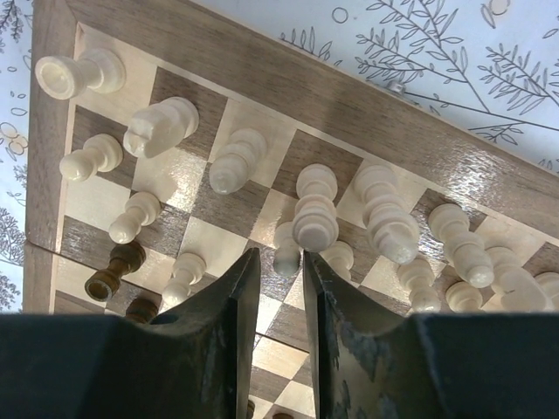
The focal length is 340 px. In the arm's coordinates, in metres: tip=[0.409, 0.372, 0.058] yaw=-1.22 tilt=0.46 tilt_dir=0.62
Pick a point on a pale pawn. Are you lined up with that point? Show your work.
Pale pawn: at (142, 209)
Spot straight below the gripper: (278, 257)
Gap right in the picture ≈ -0.063 m
Gap up in the picture ≈ 0.017 m
Picture right, in the arm's axes = (cos(yaw), sin(yaw)) = (cos(-1.22), sin(-1.22)) = (0.344, -0.939)
Picture up, in the arm's axes = (-sin(yaw), cos(yaw)) = (0.939, 0.344)
Move = gap right × picture right + gap up × picture up = -0.063 × (0.344, -0.939) + 0.017 × (0.939, 0.344) = (-0.006, 0.065) m
Goal = tip + move = (0.409, 0.372) + (-0.006, 0.065) = (0.403, 0.437) m
Distance to move = √((-0.006)² + 0.065²) = 0.065 m
Lined up (within 0.02 m)? 0.065 ≥ 0.02, so no
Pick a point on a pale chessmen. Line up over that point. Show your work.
Pale chessmen: at (65, 78)
Spot straight below the gripper: (278, 257)
Gap right in the picture ≈ -0.067 m
Gap up in the picture ≈ 0.075 m
Picture right, in the arm's axes = (cos(yaw), sin(yaw)) = (cos(-1.22), sin(-1.22)) = (0.344, -0.939)
Picture up, in the arm's axes = (-sin(yaw), cos(yaw)) = (0.939, 0.344)
Move = gap right × picture right + gap up × picture up = -0.067 × (0.344, -0.939) + 0.075 × (0.939, 0.344) = (0.047, 0.089) m
Goal = tip + move = (0.409, 0.372) + (0.047, 0.089) = (0.456, 0.461) m
Distance to move = √(0.047² + 0.089²) = 0.101 m
Lined up before moving (within 0.02 m)? 0.101 ≥ 0.02, so no
